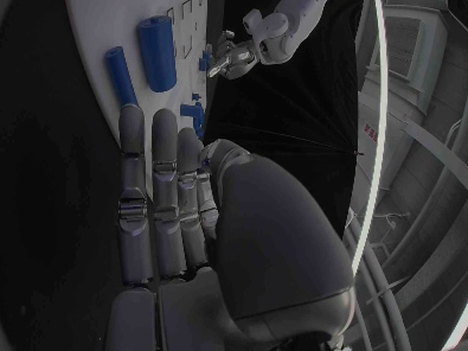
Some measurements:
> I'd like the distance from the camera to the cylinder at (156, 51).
12.4 cm.
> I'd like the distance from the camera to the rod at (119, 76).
8.6 cm.
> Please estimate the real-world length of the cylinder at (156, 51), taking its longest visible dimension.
6.2 cm.
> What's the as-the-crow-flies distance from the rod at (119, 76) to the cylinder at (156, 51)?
5.4 cm.
